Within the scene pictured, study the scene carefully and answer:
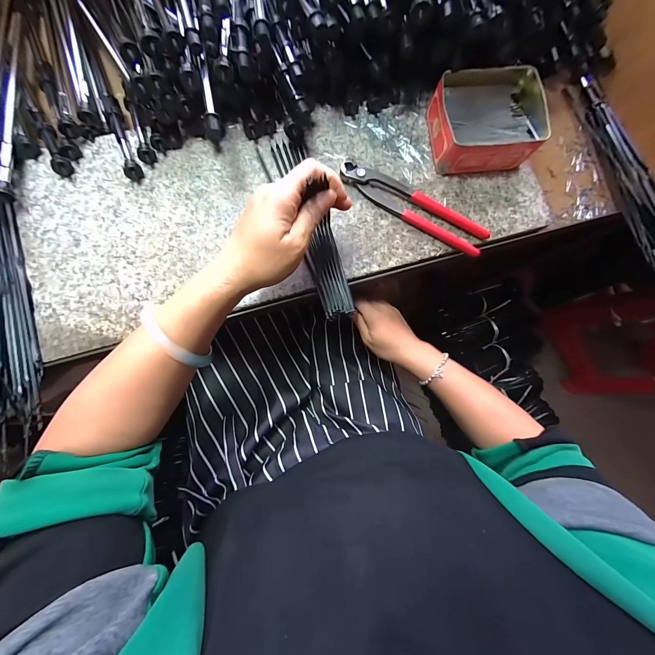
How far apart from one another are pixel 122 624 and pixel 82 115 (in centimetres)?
46.8

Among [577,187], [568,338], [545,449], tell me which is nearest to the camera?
[545,449]

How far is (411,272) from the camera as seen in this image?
39.75 inches

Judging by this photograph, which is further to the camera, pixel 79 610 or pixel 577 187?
pixel 577 187

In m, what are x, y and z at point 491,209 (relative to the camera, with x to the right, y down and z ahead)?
(0.210, -0.151, 0.354)

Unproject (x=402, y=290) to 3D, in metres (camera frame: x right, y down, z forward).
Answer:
(0.280, -0.137, 1.036)

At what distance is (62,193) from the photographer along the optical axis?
1.080ft

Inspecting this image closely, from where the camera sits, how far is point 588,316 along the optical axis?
113.2 centimetres

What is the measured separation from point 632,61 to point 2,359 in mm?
861

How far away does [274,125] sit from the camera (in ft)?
1.13

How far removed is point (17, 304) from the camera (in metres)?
0.31

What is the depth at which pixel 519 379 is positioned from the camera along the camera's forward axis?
3.208ft

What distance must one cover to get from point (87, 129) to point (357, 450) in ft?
1.65

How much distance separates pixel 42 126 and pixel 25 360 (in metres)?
0.27

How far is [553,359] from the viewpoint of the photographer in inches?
48.57

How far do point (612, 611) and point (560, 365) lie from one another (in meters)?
1.36

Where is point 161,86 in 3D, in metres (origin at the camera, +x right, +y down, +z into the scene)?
(-0.168, -0.243, 0.279)

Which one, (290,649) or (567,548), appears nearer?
(290,649)

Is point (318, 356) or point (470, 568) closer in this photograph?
point (470, 568)

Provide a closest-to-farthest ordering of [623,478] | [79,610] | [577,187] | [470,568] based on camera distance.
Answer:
[79,610] → [470,568] → [577,187] → [623,478]

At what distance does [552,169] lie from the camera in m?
0.39

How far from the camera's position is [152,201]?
0.33 m

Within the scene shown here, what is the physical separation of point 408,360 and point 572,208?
1.033 ft
